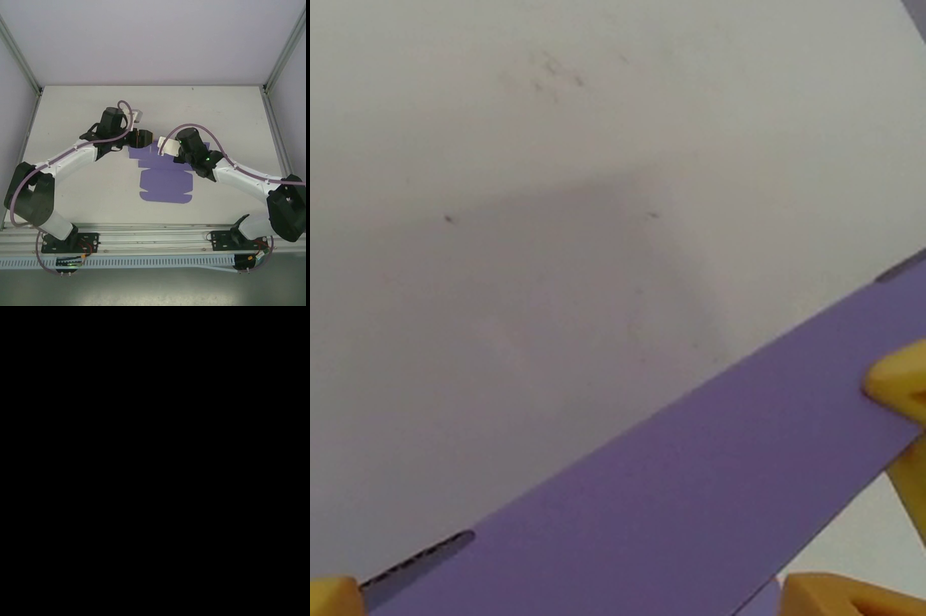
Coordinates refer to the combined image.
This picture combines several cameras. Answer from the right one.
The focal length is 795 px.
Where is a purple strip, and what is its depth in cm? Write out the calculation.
Pixel: (664, 527)
Endpoints: (600, 448), (748, 600)
Size in pixels = sqrt((748 - 600)**2 + (600 - 448)**2) = 212 px
Real size ~ 3.6 cm
Distance = focal length * real size / size in pixels = 795 * 3.6 / 212 = 13.5 cm
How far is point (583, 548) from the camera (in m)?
0.124
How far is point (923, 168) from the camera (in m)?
0.503
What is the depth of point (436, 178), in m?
0.298
